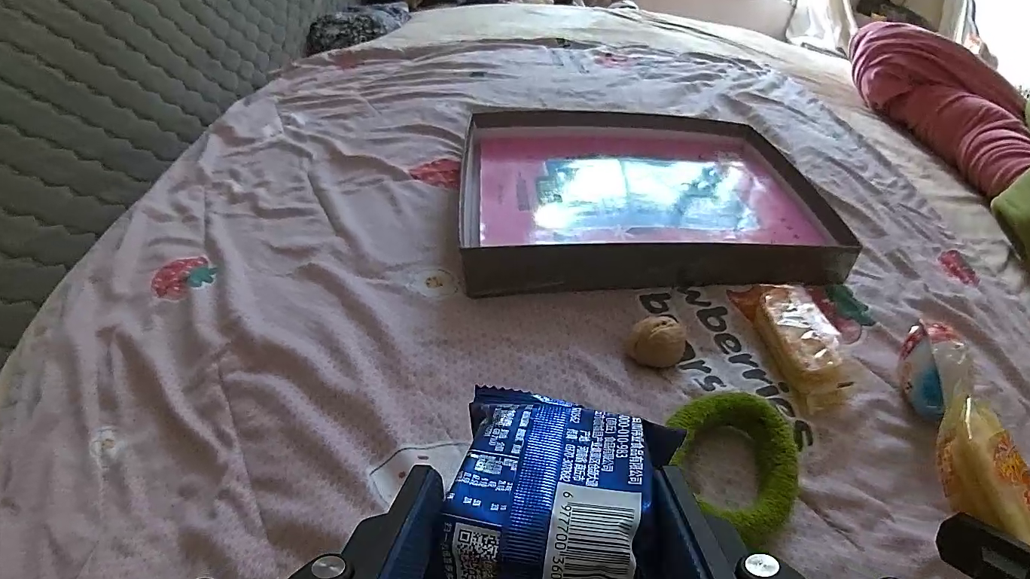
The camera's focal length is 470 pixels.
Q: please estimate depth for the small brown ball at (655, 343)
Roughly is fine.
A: Its depth is about 25 cm.
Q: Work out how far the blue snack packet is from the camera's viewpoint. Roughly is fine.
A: It's about 10 cm away.
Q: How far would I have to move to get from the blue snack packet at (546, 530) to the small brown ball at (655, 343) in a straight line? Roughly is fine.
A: Roughly 16 cm in a straight line.
